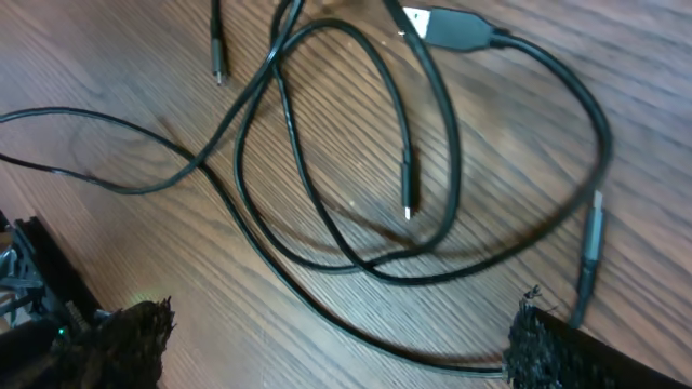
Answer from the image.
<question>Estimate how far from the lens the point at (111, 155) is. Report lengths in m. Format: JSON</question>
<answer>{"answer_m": 0.316}</answer>
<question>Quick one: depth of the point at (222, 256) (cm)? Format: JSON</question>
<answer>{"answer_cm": 26.5}</answer>
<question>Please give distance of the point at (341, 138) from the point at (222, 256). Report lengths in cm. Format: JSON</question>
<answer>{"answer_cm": 13.6}</answer>
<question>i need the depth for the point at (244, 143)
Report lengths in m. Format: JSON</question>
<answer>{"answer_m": 0.237}</answer>
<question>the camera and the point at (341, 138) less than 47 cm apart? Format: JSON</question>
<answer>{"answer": true}</answer>
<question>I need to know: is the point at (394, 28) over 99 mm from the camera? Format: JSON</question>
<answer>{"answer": true}</answer>
